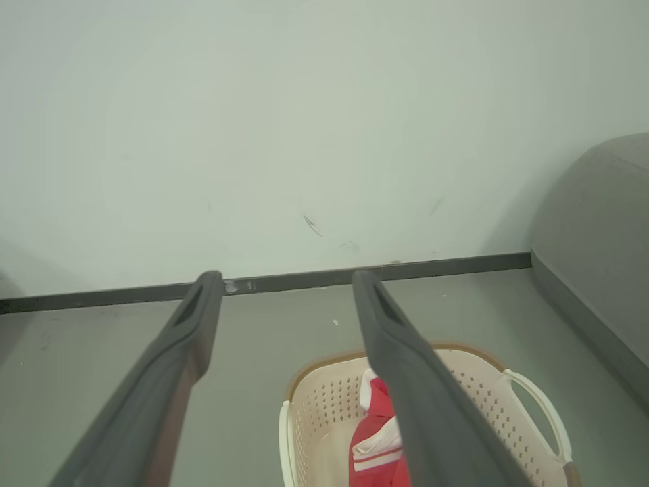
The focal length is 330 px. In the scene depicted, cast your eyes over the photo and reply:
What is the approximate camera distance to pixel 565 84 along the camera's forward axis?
1.863 feet

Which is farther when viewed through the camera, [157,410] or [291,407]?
[291,407]

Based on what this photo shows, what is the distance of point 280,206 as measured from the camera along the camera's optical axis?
660 millimetres

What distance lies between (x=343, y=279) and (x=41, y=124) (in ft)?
2.173

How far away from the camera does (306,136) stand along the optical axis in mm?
584

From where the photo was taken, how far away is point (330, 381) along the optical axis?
0.458 m

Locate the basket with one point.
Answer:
[484,399]

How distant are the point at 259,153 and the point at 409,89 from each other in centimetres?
27.5

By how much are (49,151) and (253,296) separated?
496mm

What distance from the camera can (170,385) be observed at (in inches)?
2.73

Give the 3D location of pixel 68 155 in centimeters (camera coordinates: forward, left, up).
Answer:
(55.4, 46.6, 16.1)

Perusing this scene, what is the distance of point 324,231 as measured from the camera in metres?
0.706

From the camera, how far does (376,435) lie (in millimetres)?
405

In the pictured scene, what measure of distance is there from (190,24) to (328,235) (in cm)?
45.0

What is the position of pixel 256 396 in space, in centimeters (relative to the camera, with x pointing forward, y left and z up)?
(56.5, 11.7, -26.2)

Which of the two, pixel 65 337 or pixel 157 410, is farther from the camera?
pixel 65 337

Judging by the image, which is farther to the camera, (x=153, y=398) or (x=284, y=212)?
(x=284, y=212)

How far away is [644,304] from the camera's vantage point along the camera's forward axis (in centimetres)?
46.8
